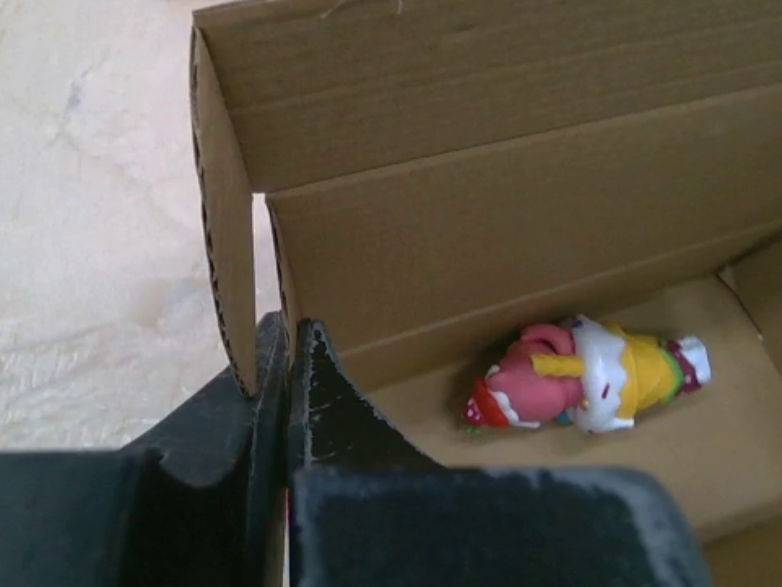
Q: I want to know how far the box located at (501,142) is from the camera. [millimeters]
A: 133
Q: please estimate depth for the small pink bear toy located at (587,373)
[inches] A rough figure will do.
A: 8
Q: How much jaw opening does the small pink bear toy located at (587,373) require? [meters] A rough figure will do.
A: 0.04
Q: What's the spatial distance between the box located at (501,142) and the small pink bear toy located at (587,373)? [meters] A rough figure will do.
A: 0.11
